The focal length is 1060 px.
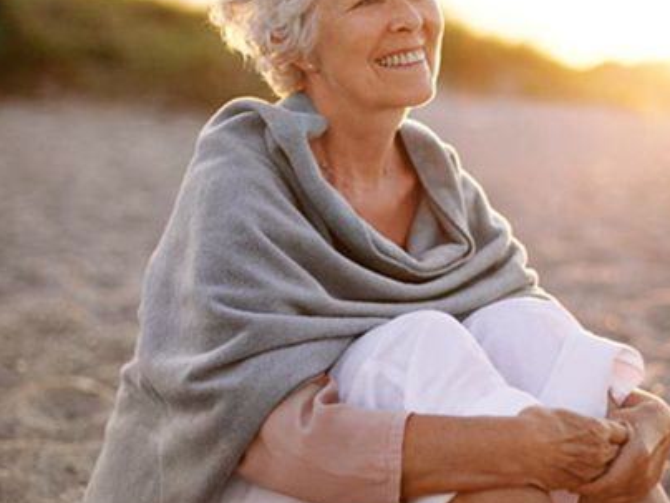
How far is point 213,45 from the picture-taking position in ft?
47.3

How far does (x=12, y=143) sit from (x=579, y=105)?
9658 millimetres

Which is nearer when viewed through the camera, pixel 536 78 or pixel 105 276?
pixel 105 276

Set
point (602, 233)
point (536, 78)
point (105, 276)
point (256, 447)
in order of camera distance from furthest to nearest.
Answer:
point (536, 78), point (602, 233), point (105, 276), point (256, 447)

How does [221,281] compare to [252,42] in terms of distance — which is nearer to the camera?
[221,281]

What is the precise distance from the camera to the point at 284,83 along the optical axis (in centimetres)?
259

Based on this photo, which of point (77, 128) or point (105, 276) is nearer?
point (105, 276)

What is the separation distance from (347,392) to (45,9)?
13.4 m

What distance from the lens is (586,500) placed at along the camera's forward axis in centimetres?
202

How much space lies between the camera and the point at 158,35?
14.5 meters

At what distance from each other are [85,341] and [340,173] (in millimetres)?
2831

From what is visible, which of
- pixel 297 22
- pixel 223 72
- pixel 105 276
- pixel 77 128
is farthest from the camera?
pixel 223 72

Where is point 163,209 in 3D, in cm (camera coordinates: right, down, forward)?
(-130, -32, 814)

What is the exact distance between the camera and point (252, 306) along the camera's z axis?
2.07 m

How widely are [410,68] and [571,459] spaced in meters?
0.97

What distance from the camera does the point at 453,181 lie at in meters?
2.60

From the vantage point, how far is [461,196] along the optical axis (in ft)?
8.53

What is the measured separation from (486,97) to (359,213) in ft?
46.8

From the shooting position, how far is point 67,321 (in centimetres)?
527

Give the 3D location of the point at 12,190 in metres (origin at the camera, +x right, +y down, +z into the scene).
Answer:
(-2.47, -0.47, 8.32)

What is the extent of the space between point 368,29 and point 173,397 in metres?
0.90

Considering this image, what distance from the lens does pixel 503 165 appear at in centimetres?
1089

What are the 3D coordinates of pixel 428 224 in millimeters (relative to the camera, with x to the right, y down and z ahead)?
(227, -64, 2561)
